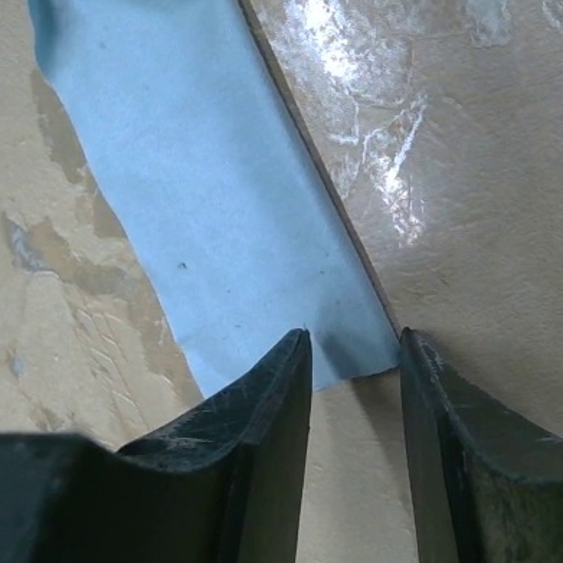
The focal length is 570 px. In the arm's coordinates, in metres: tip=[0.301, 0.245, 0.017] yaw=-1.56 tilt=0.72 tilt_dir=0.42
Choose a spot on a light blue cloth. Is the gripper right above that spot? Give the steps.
Light blue cloth: pixel (202, 167)
Where the gripper would land: (362, 334)
Gap right in the image ≈ -0.049 m
Gap up in the image ≈ 0.045 m
Image right, in the arm's axes = (cos(yaw), sin(yaw)) = (cos(-1.56), sin(-1.56)) = (0.011, -1.000)
Image up, in the arm's axes = (-sin(yaw), cos(yaw)) = (1.000, 0.011)
Move = gap right × image right + gap up × image up = -0.049 × (0.011, -1.000) + 0.045 × (1.000, 0.011) = (0.044, 0.049) m
New position = tip + move = (0.301, 0.245) + (0.044, 0.049) = (0.345, 0.294) m
Length of the move = √(0.044² + 0.049²) = 0.066 m
Lined up (within 0.02 m)? 0.066 ≥ 0.02, so no
